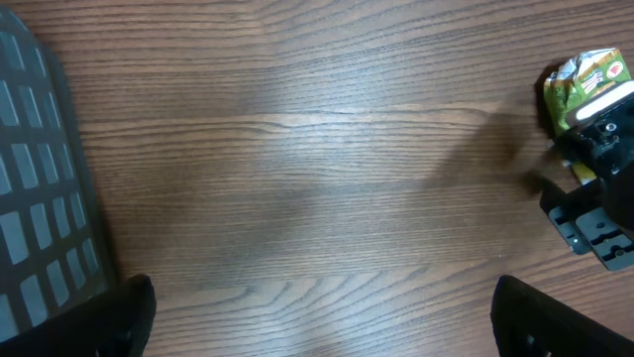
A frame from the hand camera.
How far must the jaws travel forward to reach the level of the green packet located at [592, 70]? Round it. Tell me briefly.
About 23 cm.
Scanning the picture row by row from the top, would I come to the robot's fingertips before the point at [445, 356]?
Yes.
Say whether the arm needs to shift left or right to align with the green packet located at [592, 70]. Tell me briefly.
Right.
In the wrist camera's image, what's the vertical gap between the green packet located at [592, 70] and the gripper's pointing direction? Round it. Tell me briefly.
Move 3 cm up.
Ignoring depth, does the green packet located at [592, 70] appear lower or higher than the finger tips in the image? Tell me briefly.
In the image, the green packet located at [592, 70] appears higher than the finger tips.
